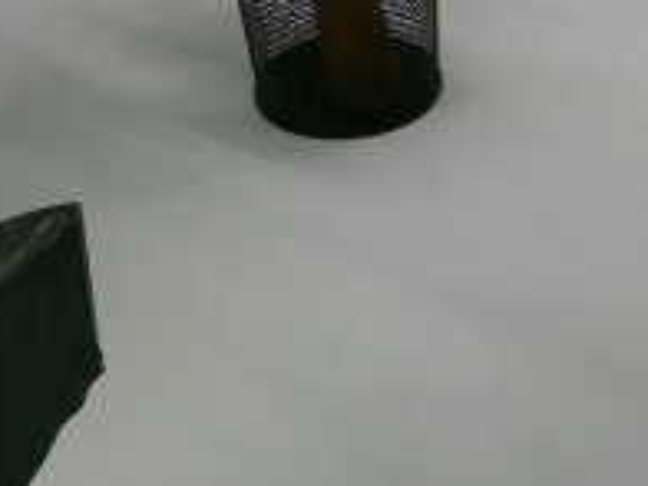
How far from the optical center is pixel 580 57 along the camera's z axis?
318mm

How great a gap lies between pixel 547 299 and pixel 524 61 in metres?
0.148

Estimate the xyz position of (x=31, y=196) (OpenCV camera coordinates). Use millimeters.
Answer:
(-111, -18, 279)

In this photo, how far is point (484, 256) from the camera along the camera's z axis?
0.230 meters

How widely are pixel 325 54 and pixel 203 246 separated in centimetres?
8.5

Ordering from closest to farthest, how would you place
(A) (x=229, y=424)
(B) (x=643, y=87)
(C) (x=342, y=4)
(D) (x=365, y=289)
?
(A) (x=229, y=424) < (D) (x=365, y=289) < (C) (x=342, y=4) < (B) (x=643, y=87)

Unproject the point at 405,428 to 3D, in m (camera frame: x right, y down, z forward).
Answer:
(0.021, 0.047, 0.187)

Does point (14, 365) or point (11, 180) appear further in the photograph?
point (11, 180)

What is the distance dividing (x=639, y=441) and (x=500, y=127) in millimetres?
143

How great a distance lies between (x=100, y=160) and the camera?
11.57 inches

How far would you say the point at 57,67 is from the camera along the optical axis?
361mm

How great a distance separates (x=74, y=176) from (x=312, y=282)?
117 mm

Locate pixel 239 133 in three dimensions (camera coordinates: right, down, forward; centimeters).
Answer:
(-3.4, -4.6, 29.8)

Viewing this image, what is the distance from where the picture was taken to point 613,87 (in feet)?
0.972

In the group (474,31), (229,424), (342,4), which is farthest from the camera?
(474,31)

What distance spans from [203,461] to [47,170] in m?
0.157

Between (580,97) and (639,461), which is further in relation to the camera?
(580,97)

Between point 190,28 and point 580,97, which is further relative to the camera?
point 190,28

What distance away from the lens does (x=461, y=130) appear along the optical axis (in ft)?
0.933

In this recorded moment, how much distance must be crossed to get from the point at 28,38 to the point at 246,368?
0.274 meters

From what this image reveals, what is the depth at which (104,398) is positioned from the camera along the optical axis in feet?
0.673

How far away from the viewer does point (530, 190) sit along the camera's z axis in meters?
0.252

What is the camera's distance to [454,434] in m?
0.184
